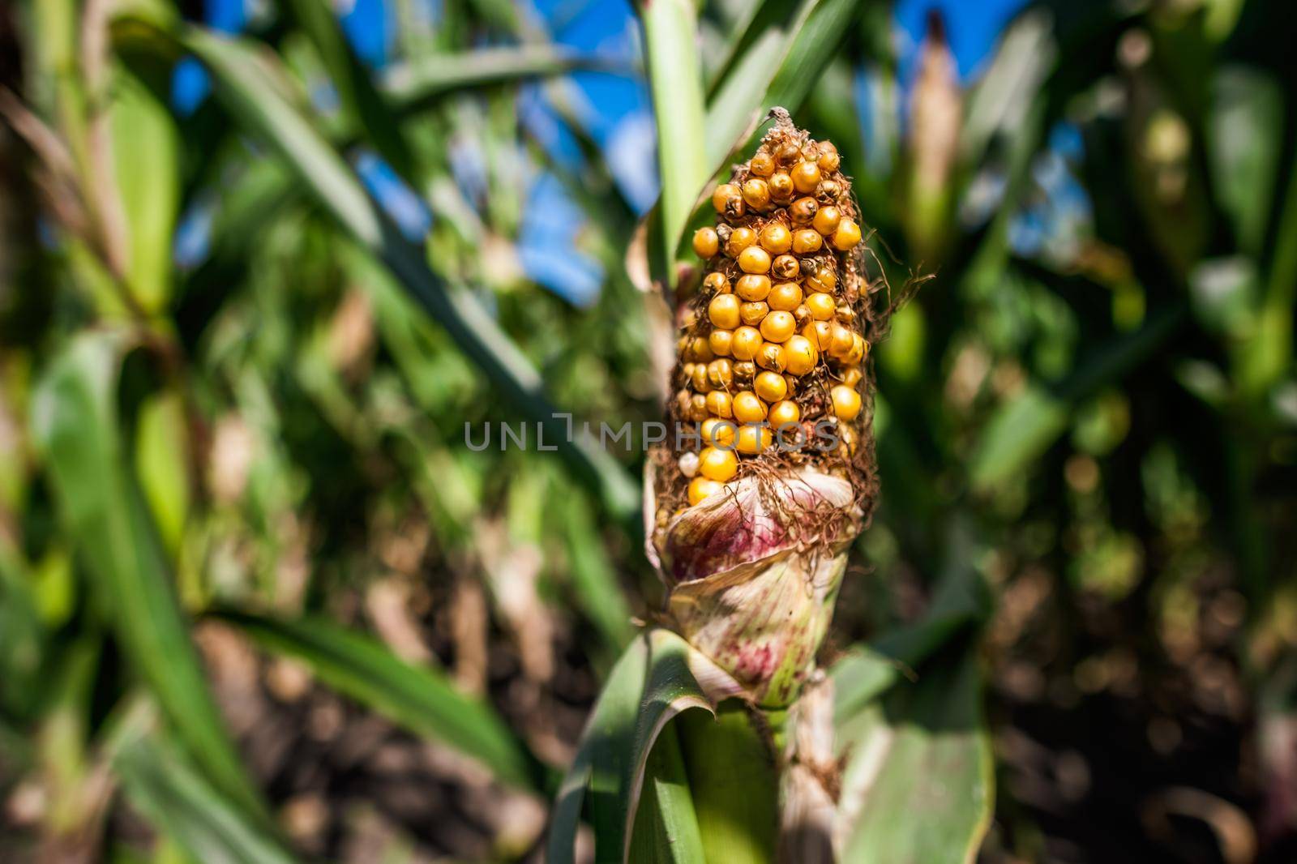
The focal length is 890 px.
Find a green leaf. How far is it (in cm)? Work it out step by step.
Location: (397, 253)
Edges: (187, 27), (635, 510)
Apparent size = sqrt((635 - 187)**2 + (510 - 27)**2) = 659 px
Real size ~ 38.1 cm
Depth = focal length * real size / apparent size = 890 * 38.1 / 659 = 51.5 cm
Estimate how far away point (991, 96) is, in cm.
74.3
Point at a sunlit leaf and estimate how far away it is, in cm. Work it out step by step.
Location: (126, 545)
Edges: (56, 358), (254, 810)
Apparent size = sqrt((254 - 56)**2 + (810 - 358)**2) = 493 px
Real size ~ 29.4 cm
Depth = focal length * real size / apparent size = 890 * 29.4 / 493 = 53.1 cm
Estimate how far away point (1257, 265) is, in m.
0.747
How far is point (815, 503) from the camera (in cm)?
34.2
